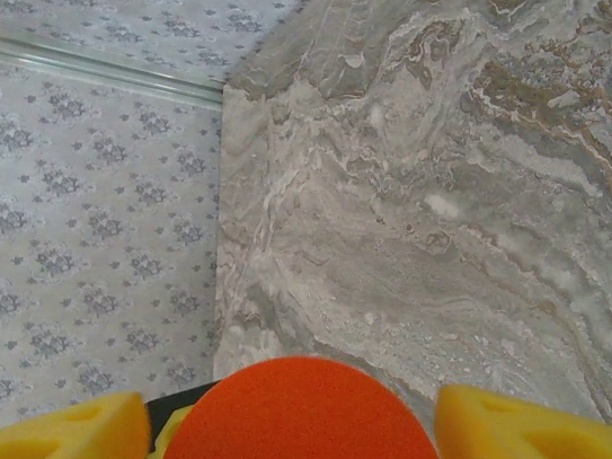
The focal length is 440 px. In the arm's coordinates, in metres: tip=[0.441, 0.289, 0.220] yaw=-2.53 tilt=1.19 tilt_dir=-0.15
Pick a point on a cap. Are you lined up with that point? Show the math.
Cap: pixel (301, 439)
Going straight down, the gripper lands at: (290, 409)
Gap right in the image ≈ 0.013 m
Gap up in the image ≈ -0.003 m
Image right, in the arm's axes = (cos(yaw), sin(yaw)) = (cos(-2.53), sin(-2.53)) = (-0.819, -0.574)
Image up, in the arm's axes = (-sin(yaw), cos(yaw)) = (0.574, -0.819)
Move = gap right * image right + gap up * image up = 0.013 * (-0.819, -0.574) + (-0.003) * (0.574, -0.819) = (-0.012, -0.005) m
Goal = tip + move = (0.441, 0.289) + (-0.012, -0.005) = (0.429, 0.284) m
Distance to move = sqrt((-0.012)^2 + (-0.005)^2) = 0.013 m
Lined up (within 0.02 m)? 0.013 < 0.02, so yes
